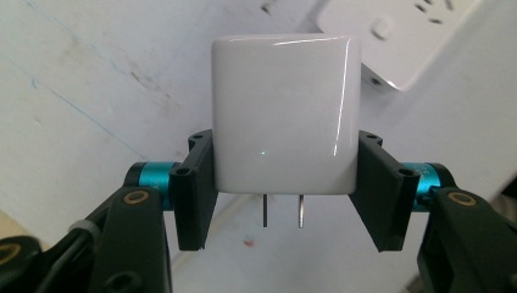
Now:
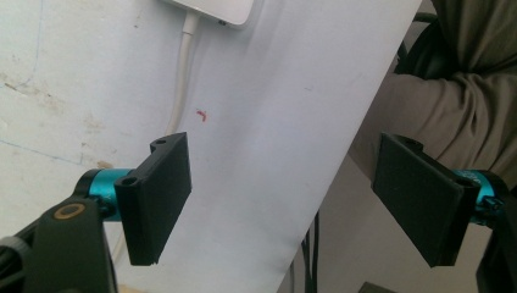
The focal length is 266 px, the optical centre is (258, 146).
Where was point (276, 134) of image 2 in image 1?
hidden
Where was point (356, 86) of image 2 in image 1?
[477, 181]
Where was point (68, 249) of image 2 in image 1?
on the gripper
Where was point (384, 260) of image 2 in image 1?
out of view
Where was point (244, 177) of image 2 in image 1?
[330, 239]
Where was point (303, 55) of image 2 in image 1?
[434, 135]
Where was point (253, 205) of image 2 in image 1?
[327, 272]
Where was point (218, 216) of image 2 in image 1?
[286, 272]
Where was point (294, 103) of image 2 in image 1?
hidden
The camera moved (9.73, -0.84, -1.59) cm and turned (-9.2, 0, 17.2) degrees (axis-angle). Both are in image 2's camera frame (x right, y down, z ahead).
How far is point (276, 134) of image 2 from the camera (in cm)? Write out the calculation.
Match in image 1: hidden, so can't triangulate
Depth ≈ 25.6 cm
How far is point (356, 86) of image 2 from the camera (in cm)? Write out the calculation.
Match in image 1: (477, 181)
Lens distortion: small
Corrected for the turn = (477, 181) rotated by (9.2, 0, -17.2) degrees = (474, 72)
Shift in x = 474 - 356 = 118 px
Pixels from centre = 474 - 258 = 216 px
Depth = (focal length × move right - pixels from centre × move ahead) / shift = (266 × 9.73 - 216 × (-1.59)) / 118 = (2588.18 - (-343.44)) / 118 = 2931.62 / 118 = 24.8 cm
